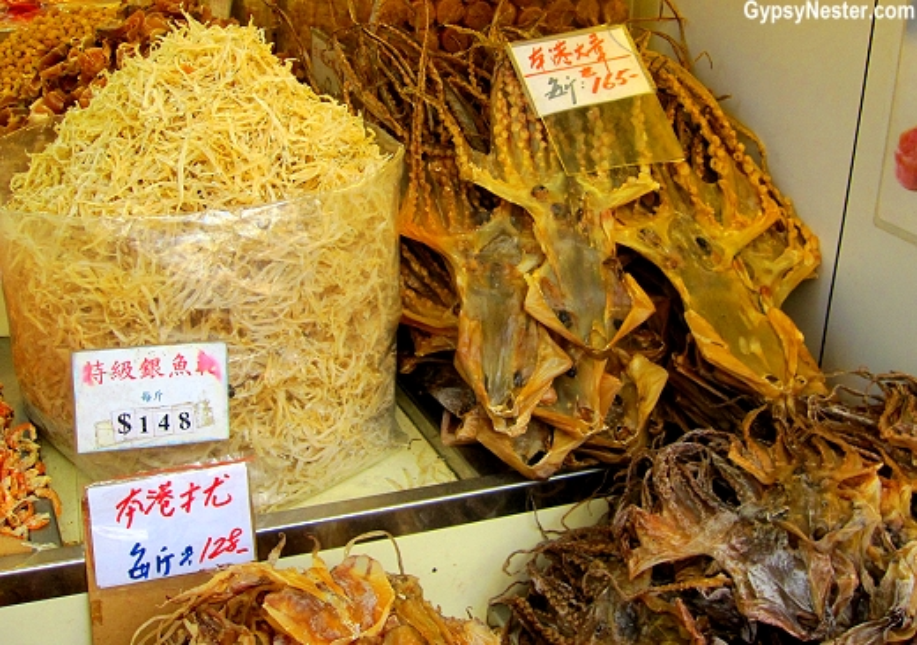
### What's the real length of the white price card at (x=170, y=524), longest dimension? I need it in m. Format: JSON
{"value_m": 0.14}

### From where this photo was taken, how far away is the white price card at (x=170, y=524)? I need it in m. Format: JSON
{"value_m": 1.34}

